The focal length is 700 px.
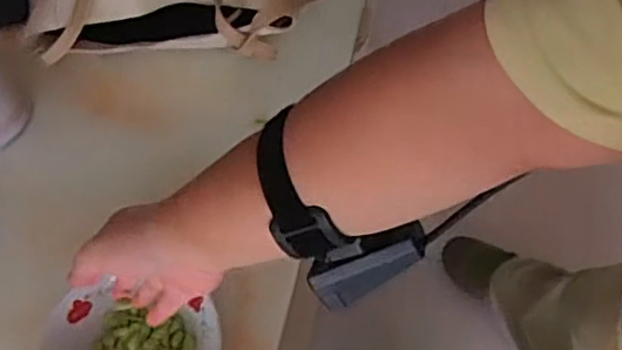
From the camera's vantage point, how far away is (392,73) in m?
0.33

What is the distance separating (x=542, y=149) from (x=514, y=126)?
0.02 meters

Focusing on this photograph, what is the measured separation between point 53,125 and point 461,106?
0.65m

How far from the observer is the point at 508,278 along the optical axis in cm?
117.5

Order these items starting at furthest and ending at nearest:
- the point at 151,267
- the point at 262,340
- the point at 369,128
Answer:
the point at 262,340 > the point at 151,267 > the point at 369,128

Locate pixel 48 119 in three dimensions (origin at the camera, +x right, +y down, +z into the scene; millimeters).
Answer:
(-313, -68, 840)

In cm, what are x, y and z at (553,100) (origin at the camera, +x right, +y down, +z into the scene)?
(10.1, -3.1, 28.5)

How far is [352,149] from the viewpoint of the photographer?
0.34 meters

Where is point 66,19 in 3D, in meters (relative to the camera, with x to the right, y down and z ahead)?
(-0.292, -0.187, 0.830)

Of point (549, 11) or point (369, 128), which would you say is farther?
point (369, 128)

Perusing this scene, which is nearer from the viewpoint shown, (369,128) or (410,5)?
(369,128)

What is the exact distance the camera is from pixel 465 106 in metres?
0.31

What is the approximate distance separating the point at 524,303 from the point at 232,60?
0.66m

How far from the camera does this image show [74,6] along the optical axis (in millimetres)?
829

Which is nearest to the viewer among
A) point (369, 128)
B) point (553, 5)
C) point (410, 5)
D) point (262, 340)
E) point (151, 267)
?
point (553, 5)

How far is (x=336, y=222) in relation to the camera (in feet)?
1.21

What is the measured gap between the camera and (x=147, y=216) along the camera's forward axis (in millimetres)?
434

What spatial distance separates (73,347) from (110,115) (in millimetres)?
273

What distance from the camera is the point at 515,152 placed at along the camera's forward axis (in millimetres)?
321

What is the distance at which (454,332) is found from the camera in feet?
3.84

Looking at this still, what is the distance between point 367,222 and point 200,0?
557mm

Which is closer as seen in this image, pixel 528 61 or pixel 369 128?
pixel 528 61

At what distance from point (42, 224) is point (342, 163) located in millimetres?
547
